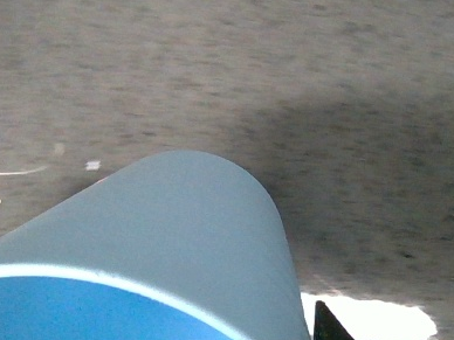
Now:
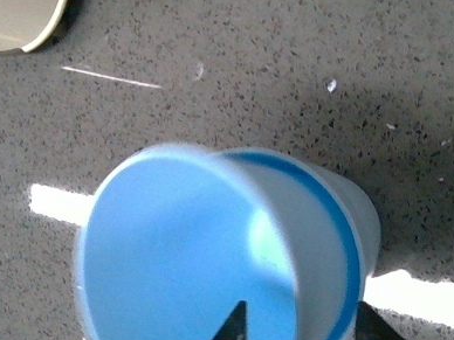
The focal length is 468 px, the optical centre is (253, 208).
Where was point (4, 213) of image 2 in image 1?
out of view
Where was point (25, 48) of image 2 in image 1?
out of view
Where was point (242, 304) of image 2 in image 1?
on the gripper
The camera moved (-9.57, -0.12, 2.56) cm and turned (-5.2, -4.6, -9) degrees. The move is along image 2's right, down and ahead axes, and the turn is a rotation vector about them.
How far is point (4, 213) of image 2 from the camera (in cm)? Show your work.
In image 1: out of view, so can't triangulate
Depth by eye ≈ 33.7 cm
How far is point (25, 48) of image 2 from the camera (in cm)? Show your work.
In image 1: out of view, so can't triangulate
Depth by eye ≈ 28.6 cm
